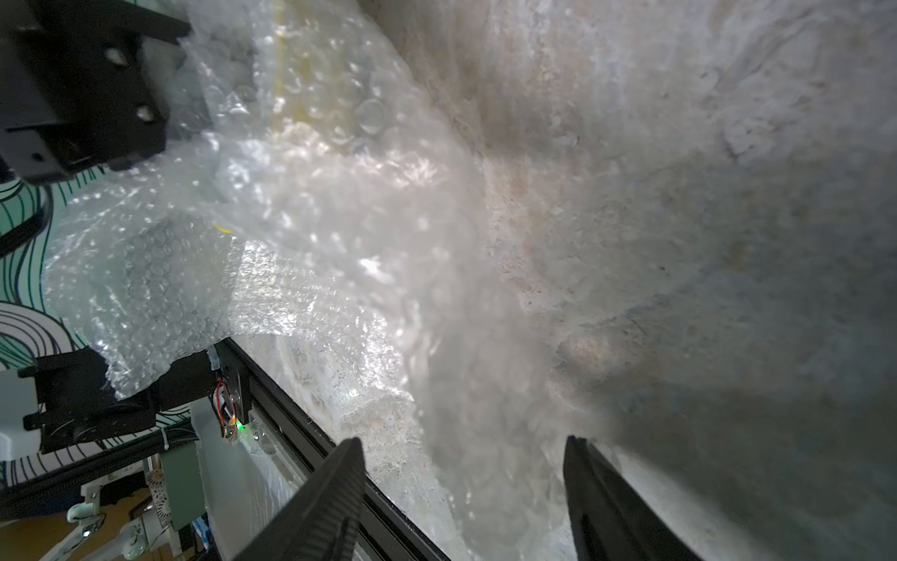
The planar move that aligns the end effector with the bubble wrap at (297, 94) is 49 mm left and 92 mm up.
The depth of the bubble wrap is 97 mm.
